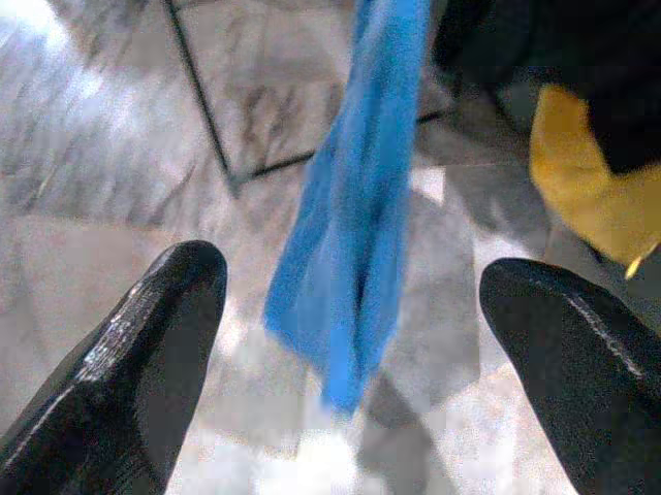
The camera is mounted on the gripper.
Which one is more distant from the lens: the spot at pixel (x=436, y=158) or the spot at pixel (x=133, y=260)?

I'd go with the spot at pixel (x=436, y=158).

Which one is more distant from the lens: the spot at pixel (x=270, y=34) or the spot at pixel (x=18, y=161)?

I'd go with the spot at pixel (x=270, y=34).

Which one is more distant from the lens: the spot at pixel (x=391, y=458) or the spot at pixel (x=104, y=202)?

I'd go with the spot at pixel (x=104, y=202).

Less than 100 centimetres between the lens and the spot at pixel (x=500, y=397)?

yes

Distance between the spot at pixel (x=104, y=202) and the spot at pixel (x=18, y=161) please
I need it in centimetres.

About 22.0 centimetres apart.

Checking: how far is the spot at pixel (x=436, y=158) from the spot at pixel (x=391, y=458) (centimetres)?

It's about 58.4 centimetres.

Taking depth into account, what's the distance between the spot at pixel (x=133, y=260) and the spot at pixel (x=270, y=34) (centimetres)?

Roughly 63.2 centimetres.

